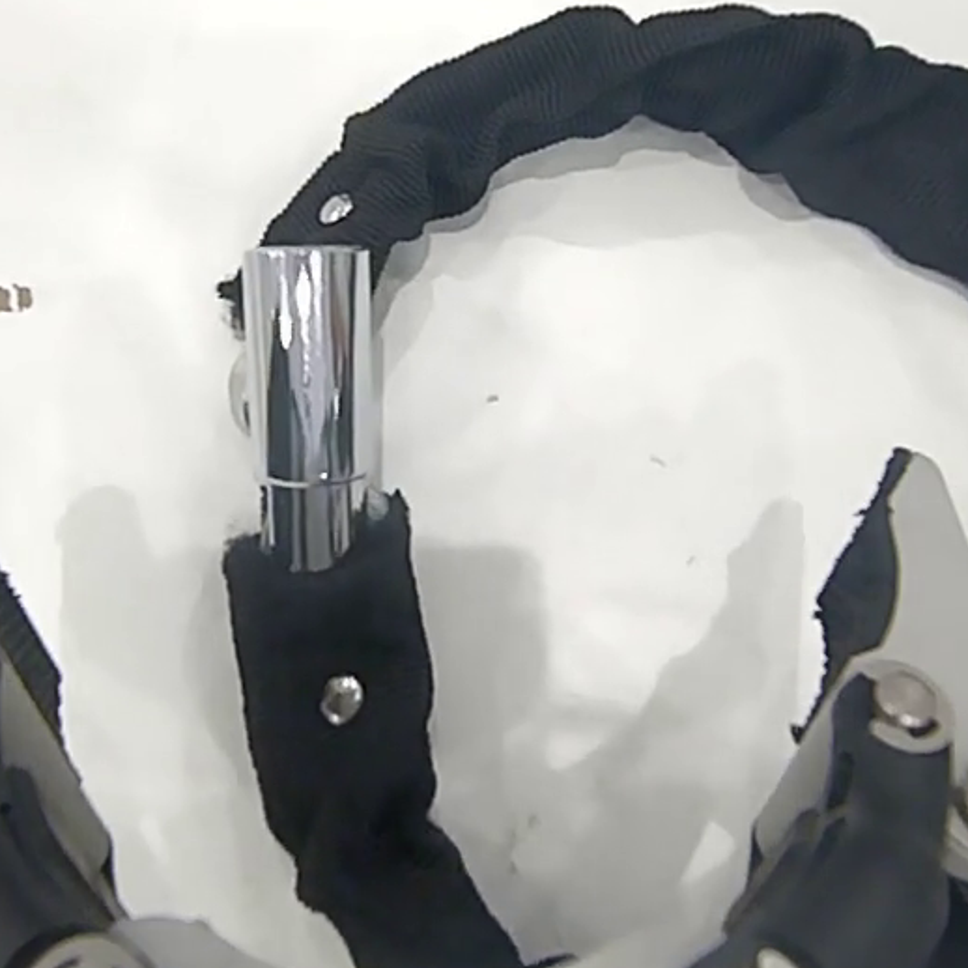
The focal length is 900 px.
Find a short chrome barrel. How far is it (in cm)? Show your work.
Location: (309, 395)
Endpoints: (303, 245), (319, 570)
Apparent span = sqrt((319 - 303)^2 + (570 - 245)^2) = 325 px
True span ≈ 4.7 cm
Depth = focal length * true span / apparent span = 900 * 4.7 / 325 = 13.0 cm
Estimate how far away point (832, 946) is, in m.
0.07
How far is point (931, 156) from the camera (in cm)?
15.0
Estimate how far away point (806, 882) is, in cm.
7.1
